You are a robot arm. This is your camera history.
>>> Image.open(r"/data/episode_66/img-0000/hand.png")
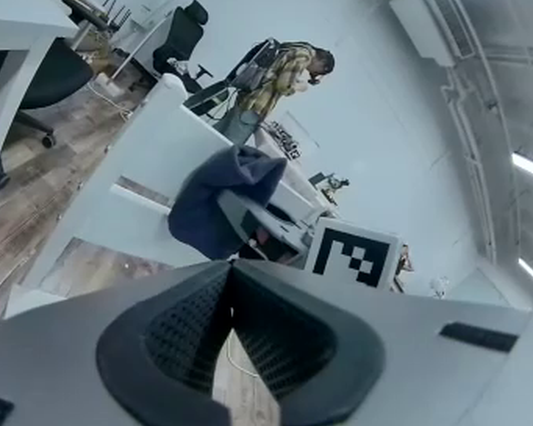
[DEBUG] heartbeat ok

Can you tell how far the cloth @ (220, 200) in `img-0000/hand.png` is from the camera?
0.24 m

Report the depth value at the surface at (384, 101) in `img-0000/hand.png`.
2.70 m

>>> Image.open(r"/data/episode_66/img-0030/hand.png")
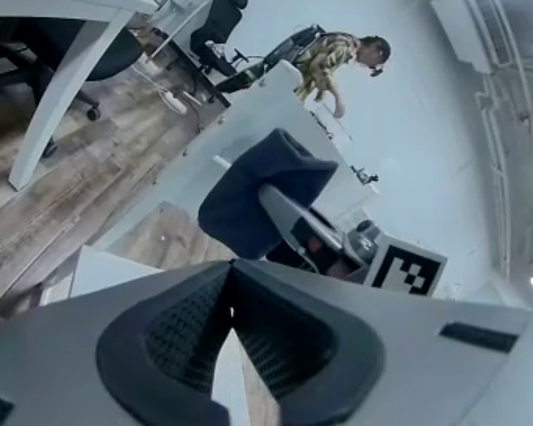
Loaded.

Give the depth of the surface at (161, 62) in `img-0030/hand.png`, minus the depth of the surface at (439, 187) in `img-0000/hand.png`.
-1.97 m

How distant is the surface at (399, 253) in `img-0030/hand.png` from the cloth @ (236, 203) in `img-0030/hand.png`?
0.15 m

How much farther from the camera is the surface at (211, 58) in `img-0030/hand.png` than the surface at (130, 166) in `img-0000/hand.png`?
1.61 m

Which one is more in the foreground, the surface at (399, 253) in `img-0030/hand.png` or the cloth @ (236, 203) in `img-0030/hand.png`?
The surface at (399, 253) in `img-0030/hand.png`

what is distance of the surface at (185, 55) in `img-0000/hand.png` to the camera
1.90 m

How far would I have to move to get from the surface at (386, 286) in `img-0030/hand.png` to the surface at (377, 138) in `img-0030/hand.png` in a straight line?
3.13 m

